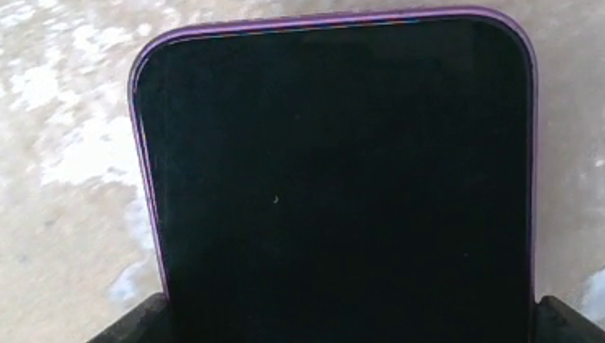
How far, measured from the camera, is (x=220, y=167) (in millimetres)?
129

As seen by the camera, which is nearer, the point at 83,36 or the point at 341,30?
the point at 341,30

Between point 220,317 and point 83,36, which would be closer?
point 220,317

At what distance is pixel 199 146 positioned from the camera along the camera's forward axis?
0.129m

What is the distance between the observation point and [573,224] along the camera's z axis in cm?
16.0

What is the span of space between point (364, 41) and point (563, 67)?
0.053m

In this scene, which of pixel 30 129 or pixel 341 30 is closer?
pixel 341 30

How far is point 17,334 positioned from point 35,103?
71mm

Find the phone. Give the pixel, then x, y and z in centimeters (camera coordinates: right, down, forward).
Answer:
[338,209], at (0.7, 0.7, 12.9)

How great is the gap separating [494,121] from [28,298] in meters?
0.142

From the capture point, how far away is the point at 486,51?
0.119 m

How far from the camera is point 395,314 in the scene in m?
0.133

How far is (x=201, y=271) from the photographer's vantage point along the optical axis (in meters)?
0.135

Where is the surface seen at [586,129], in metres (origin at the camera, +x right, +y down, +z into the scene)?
(0.063, -0.009, 0.152)

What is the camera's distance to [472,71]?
0.120 metres

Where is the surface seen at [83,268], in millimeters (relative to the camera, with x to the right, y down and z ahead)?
(-58, 26, 194)

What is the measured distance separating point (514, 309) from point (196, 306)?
0.200ft

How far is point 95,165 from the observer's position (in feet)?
0.595
